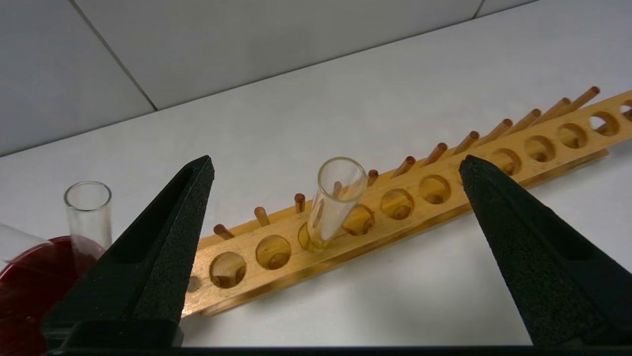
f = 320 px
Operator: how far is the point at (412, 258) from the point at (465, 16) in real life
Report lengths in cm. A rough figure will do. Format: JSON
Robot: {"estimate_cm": 31}
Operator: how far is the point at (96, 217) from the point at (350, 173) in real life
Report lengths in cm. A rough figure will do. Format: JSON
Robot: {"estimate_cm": 12}
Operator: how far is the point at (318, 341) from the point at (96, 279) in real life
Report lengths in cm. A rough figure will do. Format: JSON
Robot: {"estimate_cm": 23}
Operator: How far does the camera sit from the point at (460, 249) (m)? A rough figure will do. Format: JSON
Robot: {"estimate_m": 0.29}
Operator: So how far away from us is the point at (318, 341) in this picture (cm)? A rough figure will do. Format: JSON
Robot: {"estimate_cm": 26}
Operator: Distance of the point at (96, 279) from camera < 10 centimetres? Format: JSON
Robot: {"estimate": true}
